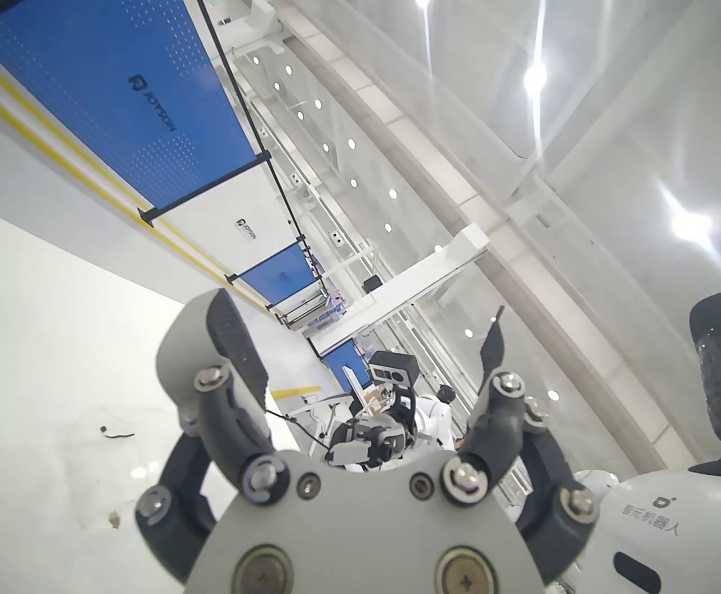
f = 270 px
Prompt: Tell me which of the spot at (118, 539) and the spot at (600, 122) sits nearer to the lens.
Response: The spot at (118, 539).

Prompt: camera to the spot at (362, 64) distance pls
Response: 4.87 m.

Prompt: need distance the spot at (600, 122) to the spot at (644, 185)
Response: 0.91 m.

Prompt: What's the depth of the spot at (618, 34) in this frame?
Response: 2.25 m.

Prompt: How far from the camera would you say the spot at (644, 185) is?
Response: 2.90 m.

